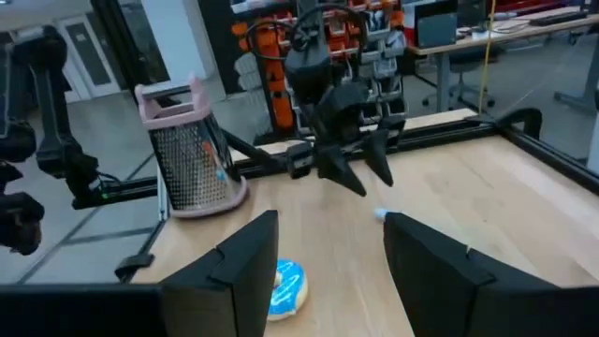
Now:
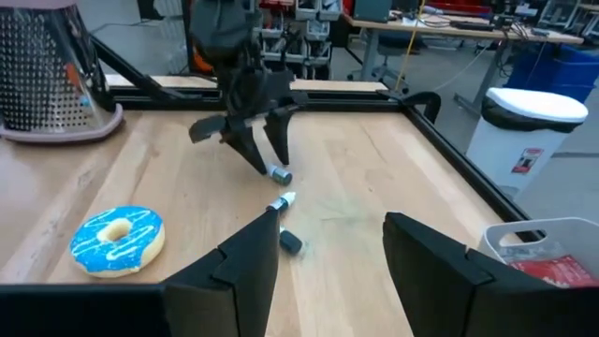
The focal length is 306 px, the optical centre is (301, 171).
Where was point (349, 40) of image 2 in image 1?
[416, 66]
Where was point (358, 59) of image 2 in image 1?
[431, 83]
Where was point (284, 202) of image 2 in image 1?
hidden
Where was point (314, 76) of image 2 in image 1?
[389, 110]
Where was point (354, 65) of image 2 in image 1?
[428, 90]
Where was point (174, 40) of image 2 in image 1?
[257, 106]
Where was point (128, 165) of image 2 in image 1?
hidden
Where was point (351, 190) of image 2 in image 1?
[464, 222]
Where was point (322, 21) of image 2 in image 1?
[388, 58]
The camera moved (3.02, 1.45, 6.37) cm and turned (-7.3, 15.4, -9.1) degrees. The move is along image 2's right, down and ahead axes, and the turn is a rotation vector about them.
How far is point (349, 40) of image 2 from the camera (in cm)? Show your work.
In image 1: (416, 66)
Lens distortion: small
With the camera's turn undone = (416, 66) rotated by (7.3, -15.4, 9.1) degrees = (350, 42)
Disparity in y = 42 - 40 = 2 px, too small to triangulate
Estimated depth: about 323.8 cm
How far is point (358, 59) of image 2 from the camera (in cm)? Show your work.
In image 1: (431, 83)
Lens distortion: small
With the camera's turn undone = (431, 83) rotated by (7.3, -15.4, 9.1) degrees = (360, 63)
Disparity in y = 63 - 59 = 4 px, too small to triangulate
Estimated depth: about 320.7 cm
